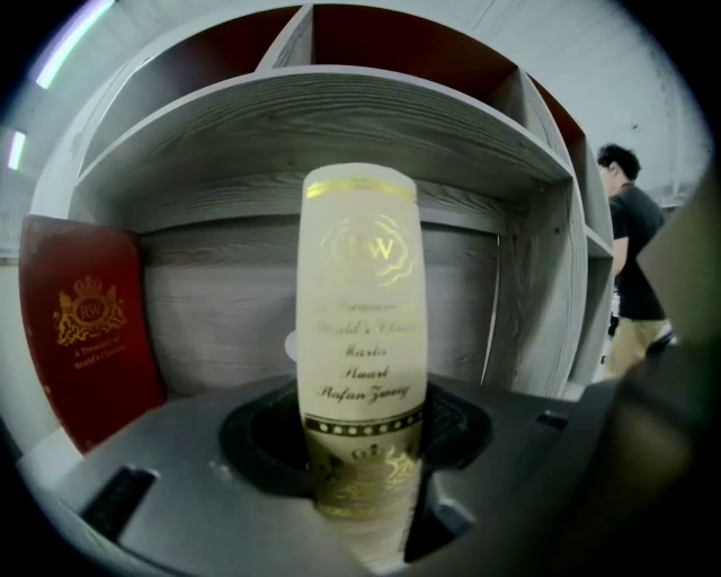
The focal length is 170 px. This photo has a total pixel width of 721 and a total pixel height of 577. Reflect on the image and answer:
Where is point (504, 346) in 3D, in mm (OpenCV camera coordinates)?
(219, 89, 207)

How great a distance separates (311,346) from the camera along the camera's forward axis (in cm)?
5.9

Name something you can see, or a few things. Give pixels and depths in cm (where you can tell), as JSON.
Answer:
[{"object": "cream book", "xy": [361, 303], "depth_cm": 5.7}, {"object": "shelf", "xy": [338, 125]}]

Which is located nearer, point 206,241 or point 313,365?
point 313,365

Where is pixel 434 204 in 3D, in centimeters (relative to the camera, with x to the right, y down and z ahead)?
(9.1, -10.4, 18.8)

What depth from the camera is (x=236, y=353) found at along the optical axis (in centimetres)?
19.6

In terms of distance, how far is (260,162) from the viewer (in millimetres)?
139

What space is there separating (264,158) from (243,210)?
2.50 inches

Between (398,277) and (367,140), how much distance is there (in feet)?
0.46

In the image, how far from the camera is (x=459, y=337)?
231mm

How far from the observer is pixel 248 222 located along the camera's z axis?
18.3 cm

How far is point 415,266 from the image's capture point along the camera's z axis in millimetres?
65

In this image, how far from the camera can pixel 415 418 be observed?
5.9cm

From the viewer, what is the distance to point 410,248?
6.4cm

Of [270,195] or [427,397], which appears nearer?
[427,397]

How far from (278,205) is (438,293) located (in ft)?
0.75

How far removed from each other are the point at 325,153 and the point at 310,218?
0.13m

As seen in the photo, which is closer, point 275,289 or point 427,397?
point 427,397
